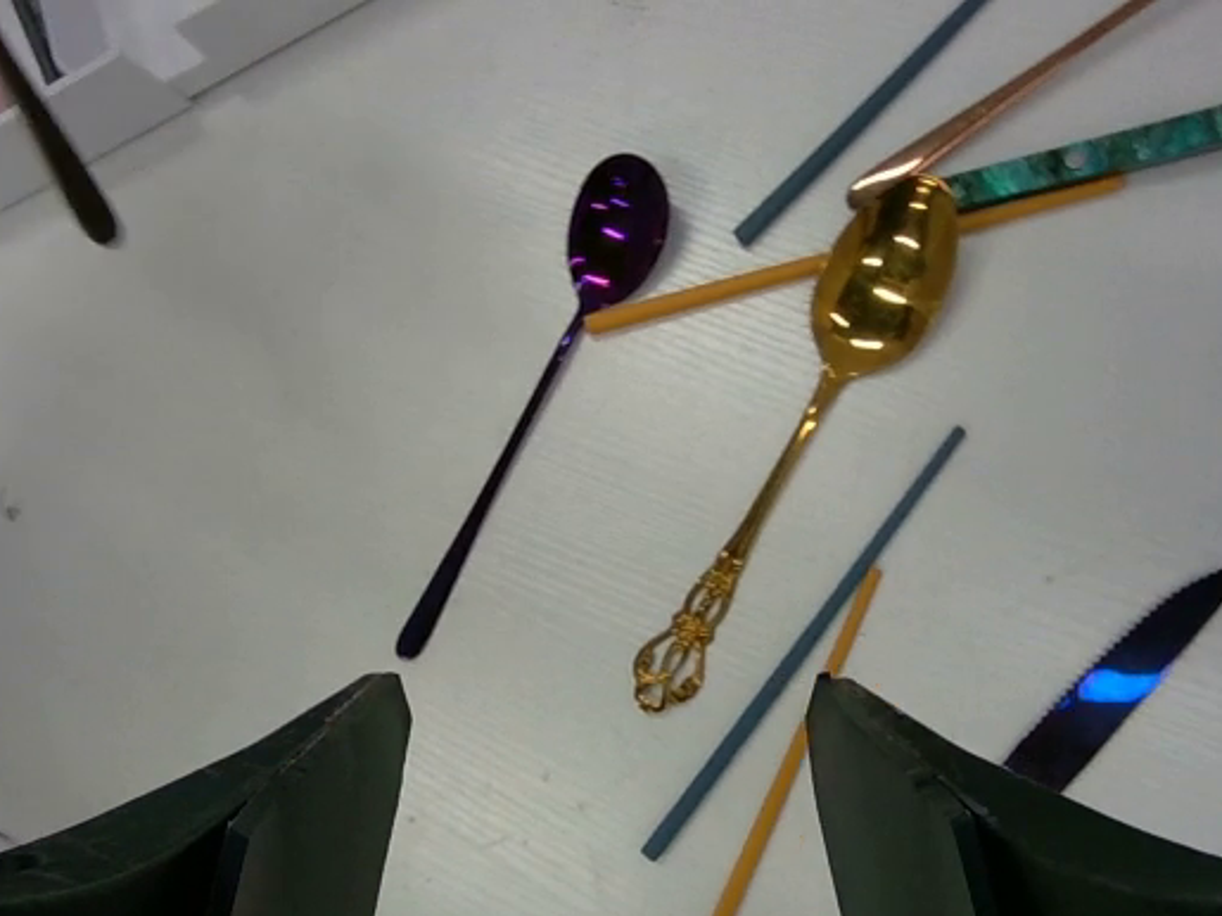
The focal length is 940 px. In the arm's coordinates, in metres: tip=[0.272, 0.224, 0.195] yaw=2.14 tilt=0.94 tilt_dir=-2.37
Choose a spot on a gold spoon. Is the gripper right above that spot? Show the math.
Gold spoon: pixel (890, 262)
Going straight down, the gripper lands at: (758, 653)
Error right in the picture: about 0.049 m
Error up in the picture: about 0.127 m
Picture right, in the arm's axes = (cos(yaw), sin(yaw)) = (cos(2.14), sin(2.14)) = (-0.539, 0.842)
Picture up, in the arm's axes = (-sin(yaw), cos(yaw)) = (-0.842, -0.539)
Move = error right * picture right + error up * picture up = 0.049 * (-0.539, 0.842) + 0.127 * (-0.842, -0.539) = (-0.133, -0.027) m
Target = tip + move = (0.272, 0.224) + (-0.133, -0.027) = (0.139, 0.197) m
Distance to move = sqrt((-0.133)^2 + (-0.027)^2) = 0.136 m
Lined up (within 0.02 m)? 0.136 >= 0.02, so no
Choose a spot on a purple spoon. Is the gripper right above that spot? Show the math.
Purple spoon: pixel (618, 231)
Going straight down, the gripper lands at: (758, 653)
Error right in the picture: about -0.044 m
Error up in the picture: about 0.150 m
Picture right, in the arm's axes = (cos(yaw), sin(yaw)) = (cos(2.14), sin(2.14)) = (-0.539, 0.842)
Picture up, in the arm's axes = (-sin(yaw), cos(yaw)) = (-0.842, -0.539)
Move = error right * picture right + error up * picture up = -0.044 * (-0.539, 0.842) + 0.150 * (-0.842, -0.539) = (-0.103, -0.118) m
Target = tip + move = (0.272, 0.224) + (-0.103, -0.118) = (0.169, 0.106) m
Distance to move = sqrt((-0.103)^2 + (-0.118)^2) = 0.157 m
Lined up (within 0.02 m)? 0.157 >= 0.02, so no
